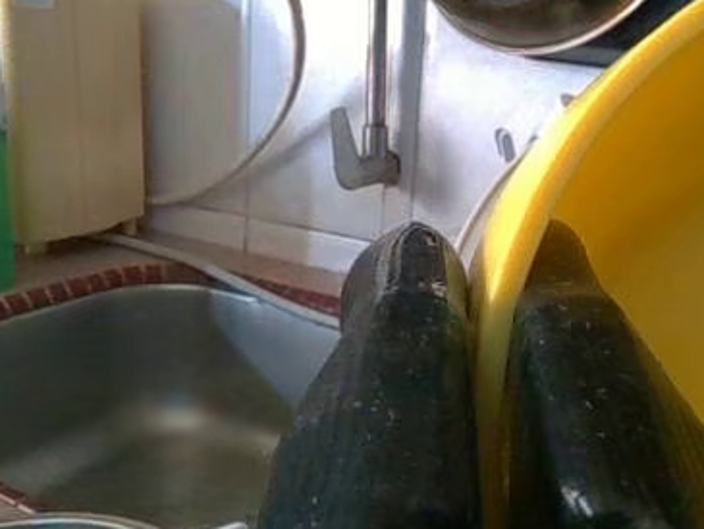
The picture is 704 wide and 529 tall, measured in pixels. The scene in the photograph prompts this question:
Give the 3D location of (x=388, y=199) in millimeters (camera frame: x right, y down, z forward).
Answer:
(33, -58, 686)

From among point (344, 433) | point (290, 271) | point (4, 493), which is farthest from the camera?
point (290, 271)

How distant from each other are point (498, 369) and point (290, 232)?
68.4 cm

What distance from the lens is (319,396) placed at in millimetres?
67

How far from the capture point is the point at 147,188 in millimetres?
839

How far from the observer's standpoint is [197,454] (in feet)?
2.290

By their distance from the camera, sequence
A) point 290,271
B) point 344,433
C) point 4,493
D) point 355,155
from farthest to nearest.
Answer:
point 290,271 → point 355,155 → point 4,493 → point 344,433

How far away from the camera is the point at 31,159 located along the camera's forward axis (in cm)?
68.6

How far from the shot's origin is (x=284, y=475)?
0.062m

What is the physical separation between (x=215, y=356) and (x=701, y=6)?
65.9 cm

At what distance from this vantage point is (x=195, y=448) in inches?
27.62

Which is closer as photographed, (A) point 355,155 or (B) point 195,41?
(A) point 355,155

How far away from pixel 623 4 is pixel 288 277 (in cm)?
37.3

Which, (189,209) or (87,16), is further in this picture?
(189,209)

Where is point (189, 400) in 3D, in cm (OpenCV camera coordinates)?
(-14.4, 12.1, 71.7)

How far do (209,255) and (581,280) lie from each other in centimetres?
70.9

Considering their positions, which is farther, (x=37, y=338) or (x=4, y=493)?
(x=37, y=338)

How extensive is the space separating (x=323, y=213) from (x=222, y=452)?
0.230m

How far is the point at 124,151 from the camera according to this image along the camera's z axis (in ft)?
2.548

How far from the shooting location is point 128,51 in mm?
758

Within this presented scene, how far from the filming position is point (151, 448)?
70.4cm

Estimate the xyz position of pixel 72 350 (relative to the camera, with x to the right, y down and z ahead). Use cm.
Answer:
(-23.1, 7.0, 66.7)

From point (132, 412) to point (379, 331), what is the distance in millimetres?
684
